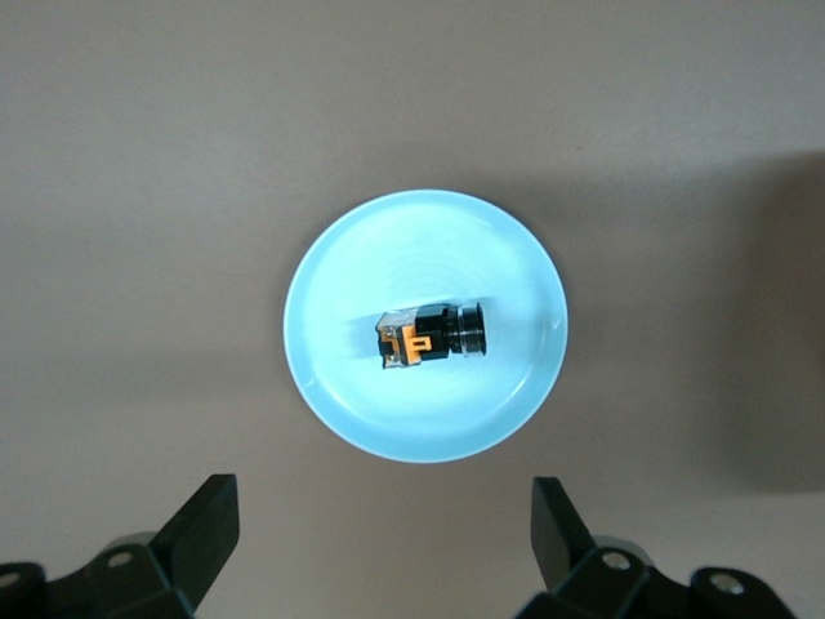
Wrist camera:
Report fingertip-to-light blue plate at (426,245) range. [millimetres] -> From the end effector fingertips to the light blue plate it is 197 mm.
